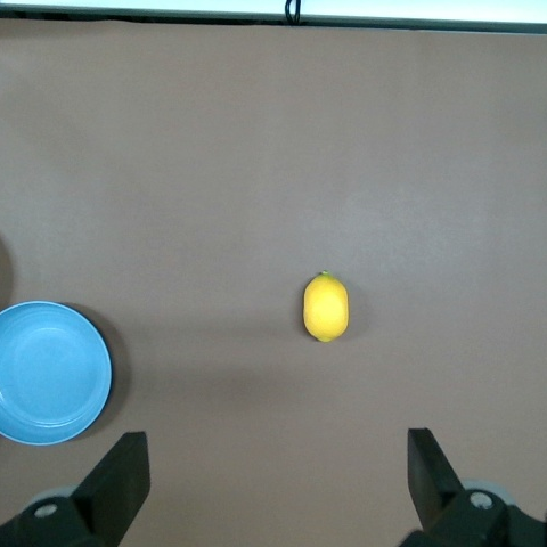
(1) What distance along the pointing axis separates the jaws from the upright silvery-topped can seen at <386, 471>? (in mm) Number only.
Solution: not in the image
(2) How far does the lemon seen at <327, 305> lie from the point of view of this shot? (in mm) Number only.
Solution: 559
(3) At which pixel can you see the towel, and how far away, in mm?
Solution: no towel visible
